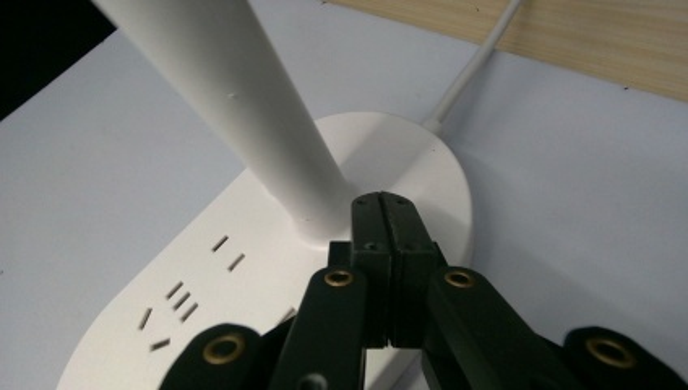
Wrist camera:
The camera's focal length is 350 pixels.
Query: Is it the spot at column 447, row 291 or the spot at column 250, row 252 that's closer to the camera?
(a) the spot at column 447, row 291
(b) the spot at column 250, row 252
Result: a
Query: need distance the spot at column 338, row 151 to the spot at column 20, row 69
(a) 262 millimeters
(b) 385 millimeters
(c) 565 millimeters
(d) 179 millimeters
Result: b
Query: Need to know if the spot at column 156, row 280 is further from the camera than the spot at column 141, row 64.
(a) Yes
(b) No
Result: b
